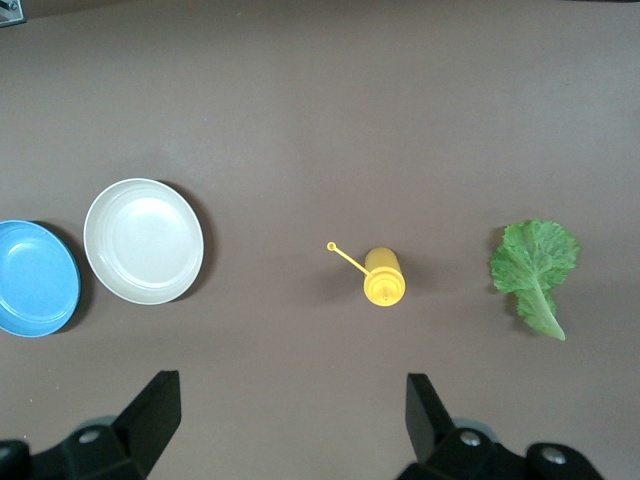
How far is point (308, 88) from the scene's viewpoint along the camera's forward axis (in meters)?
0.556

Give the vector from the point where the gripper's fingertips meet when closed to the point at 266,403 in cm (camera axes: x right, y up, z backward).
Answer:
(-8.2, -21.0, -47.8)

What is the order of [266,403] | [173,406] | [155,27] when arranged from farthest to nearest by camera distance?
[266,403] → [155,27] → [173,406]

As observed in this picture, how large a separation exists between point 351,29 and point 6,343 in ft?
2.564

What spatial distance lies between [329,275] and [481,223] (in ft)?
0.774

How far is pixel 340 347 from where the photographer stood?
0.611m

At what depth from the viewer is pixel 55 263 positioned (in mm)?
630

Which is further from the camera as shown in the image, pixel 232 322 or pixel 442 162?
pixel 232 322

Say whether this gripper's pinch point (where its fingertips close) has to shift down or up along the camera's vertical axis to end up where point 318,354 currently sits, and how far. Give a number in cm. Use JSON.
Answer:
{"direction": "down", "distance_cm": 12.0}

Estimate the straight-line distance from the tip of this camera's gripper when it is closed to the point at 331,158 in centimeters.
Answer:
44.4

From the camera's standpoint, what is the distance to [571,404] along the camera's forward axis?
58.3 cm

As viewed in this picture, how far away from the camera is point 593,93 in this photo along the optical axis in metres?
0.515

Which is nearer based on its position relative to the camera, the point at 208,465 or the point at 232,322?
the point at 232,322

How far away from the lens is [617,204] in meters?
0.533

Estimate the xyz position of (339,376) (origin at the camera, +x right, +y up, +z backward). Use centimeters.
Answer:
(2.7, -21.6, -61.9)

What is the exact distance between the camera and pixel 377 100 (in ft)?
1.798

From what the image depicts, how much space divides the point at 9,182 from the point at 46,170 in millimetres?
71

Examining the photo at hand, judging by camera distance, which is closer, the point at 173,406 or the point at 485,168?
the point at 173,406

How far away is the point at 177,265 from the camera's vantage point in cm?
61.4

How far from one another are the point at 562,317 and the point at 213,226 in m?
0.543

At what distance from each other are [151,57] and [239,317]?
1.378 feet

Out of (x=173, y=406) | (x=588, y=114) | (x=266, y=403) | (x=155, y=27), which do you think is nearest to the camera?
(x=173, y=406)

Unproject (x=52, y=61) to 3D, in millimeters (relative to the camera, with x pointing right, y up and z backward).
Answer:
(-419, 279, -594)

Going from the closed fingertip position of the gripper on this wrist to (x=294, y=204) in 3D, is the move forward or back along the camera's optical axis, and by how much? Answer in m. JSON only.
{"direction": "forward", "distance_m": 0.421}

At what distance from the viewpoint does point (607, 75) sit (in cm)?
51.0

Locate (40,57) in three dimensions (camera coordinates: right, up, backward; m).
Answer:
(-0.438, 0.286, -0.595)

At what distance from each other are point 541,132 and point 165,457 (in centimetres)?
80.3
